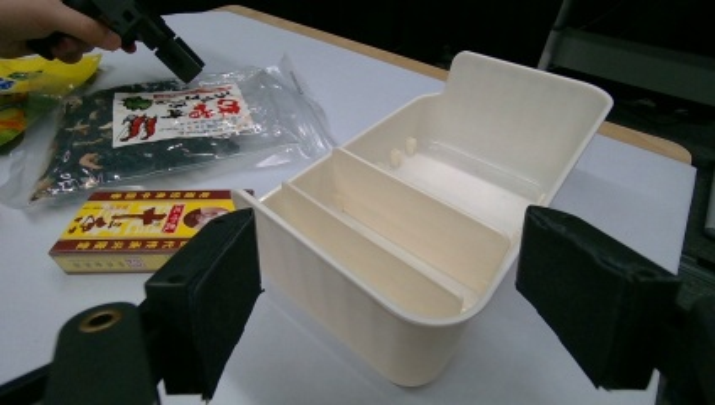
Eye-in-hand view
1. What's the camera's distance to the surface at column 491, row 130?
about 318 millimetres
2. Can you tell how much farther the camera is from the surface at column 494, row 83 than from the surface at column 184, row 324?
about 233 millimetres
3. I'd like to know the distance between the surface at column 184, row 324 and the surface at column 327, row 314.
about 131 millimetres
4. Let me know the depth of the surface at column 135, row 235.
about 242 millimetres
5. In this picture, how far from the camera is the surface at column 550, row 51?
about 1508 millimetres
